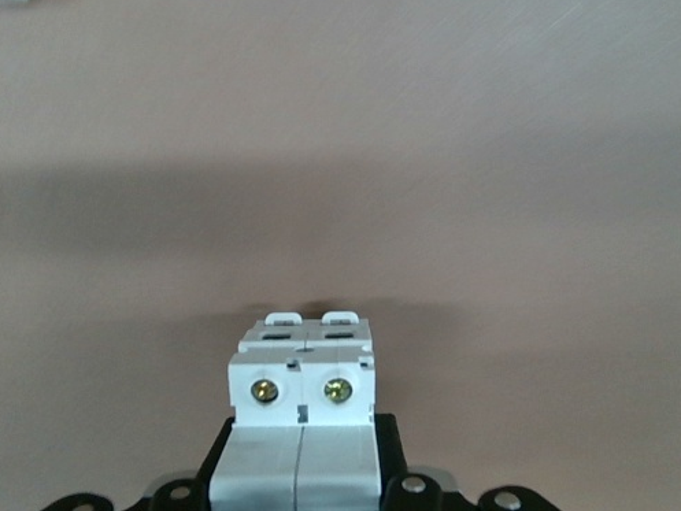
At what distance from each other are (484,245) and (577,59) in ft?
0.22

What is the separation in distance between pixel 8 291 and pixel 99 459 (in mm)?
71

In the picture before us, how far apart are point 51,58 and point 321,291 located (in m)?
0.11

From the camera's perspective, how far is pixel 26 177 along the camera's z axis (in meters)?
0.17

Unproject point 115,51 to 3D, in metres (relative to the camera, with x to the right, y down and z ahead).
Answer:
(-0.070, -0.063, 0.163)

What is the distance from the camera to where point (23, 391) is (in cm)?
19.2

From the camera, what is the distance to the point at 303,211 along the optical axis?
0.18 metres

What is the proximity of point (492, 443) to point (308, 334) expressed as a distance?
0.311 ft

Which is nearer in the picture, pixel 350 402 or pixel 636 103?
pixel 350 402

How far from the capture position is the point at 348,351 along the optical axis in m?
0.14

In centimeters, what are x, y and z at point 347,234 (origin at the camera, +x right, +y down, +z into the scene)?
(0.2, -0.7, 17.9)

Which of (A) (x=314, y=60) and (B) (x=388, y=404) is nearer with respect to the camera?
(A) (x=314, y=60)

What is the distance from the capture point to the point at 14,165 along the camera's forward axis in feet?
0.56

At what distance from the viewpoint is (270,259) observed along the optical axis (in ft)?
0.59

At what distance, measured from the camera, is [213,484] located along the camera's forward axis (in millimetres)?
112

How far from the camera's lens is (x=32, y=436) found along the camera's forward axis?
0.646ft

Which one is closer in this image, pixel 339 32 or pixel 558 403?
pixel 339 32

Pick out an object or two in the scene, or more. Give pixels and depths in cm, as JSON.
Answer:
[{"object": "breaker", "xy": [302, 428], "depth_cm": 12.9}]
